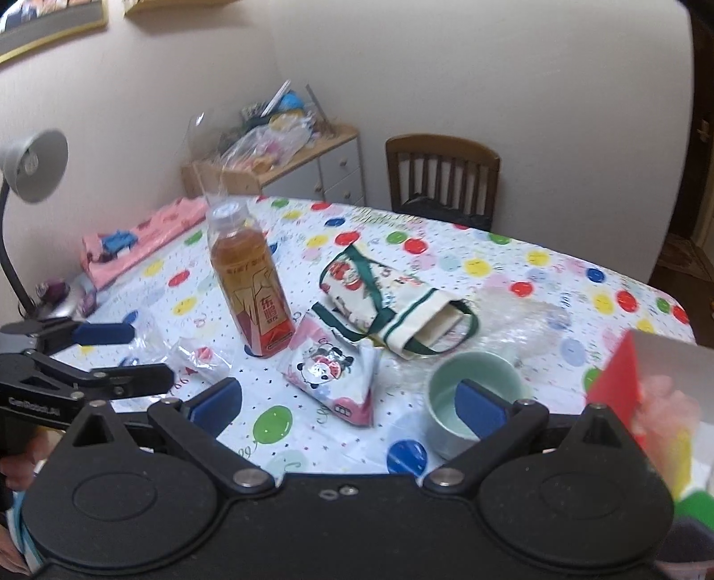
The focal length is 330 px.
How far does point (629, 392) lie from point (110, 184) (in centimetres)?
113.5

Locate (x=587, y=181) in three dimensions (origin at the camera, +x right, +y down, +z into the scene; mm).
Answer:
(837, -437, 895)

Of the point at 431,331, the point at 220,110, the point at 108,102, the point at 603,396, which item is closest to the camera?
the point at 603,396

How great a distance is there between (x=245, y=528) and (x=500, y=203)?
1.30 metres

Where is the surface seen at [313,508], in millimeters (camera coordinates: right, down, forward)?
(-6, 35, 49)

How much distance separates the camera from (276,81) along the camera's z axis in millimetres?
1150

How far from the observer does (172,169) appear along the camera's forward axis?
89.6 cm

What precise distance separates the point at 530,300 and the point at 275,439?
0.37m

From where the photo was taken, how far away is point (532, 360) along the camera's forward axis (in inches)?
13.68

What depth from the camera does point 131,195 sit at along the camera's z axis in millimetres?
795

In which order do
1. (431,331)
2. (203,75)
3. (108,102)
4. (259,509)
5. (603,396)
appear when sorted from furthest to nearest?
(203,75)
(108,102)
(431,331)
(603,396)
(259,509)

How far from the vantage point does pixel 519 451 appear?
0.07 m

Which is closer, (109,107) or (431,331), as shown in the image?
(431,331)

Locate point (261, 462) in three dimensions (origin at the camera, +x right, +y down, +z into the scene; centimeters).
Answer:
(-8.8, 15.5, 29.3)

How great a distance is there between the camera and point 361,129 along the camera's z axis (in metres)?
1.20

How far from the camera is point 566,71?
69.9 centimetres

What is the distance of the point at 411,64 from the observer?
3.079 feet

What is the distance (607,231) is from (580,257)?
160 mm

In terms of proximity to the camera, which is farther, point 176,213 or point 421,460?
point 176,213

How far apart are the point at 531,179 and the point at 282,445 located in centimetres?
116.5

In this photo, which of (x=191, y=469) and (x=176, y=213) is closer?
(x=191, y=469)

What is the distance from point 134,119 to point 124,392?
3.171 feet

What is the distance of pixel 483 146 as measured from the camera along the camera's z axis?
0.96 meters
